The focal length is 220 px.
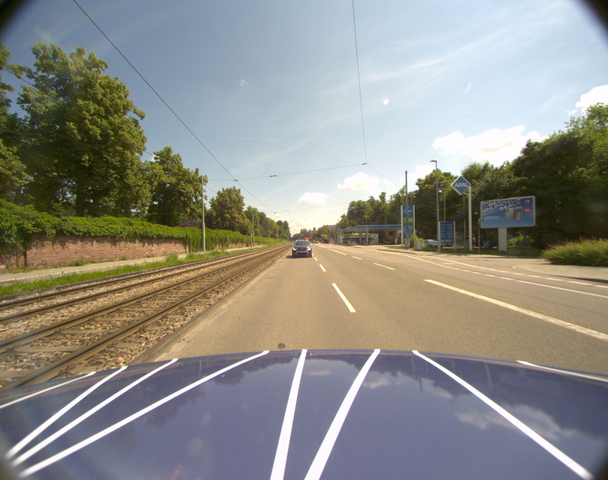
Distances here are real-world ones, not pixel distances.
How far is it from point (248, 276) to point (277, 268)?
2559 mm

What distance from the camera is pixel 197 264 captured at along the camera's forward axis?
15558 millimetres

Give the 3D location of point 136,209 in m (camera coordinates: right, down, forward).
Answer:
(-18.73, -3.37, 24.26)

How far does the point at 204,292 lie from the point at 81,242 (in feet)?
40.4

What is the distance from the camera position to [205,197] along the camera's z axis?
109ft

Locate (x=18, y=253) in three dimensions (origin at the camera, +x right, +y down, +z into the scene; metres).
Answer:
(-14.04, 0.68, 10.66)

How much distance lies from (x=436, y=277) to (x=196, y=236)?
2690 centimetres

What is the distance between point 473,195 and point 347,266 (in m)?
19.4

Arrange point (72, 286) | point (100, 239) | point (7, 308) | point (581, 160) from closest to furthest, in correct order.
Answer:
point (7, 308)
point (72, 286)
point (100, 239)
point (581, 160)

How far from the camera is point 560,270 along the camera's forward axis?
10.7m

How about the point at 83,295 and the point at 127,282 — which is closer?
the point at 83,295

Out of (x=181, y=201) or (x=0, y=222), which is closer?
(x=0, y=222)

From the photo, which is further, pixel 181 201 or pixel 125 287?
pixel 181 201

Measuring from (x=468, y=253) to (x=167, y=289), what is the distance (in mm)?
25418

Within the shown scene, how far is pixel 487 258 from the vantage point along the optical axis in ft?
60.9

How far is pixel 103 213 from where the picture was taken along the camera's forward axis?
19.7 meters

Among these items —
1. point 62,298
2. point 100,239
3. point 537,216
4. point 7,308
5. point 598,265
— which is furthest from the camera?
point 537,216

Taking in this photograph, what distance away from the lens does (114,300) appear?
6.68 meters

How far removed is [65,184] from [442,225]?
38.4m

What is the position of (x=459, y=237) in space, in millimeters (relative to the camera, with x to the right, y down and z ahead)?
(21370, -320, 29430)

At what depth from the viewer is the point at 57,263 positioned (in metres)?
12.3

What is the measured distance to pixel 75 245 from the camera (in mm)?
13312

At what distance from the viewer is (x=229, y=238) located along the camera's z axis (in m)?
39.7
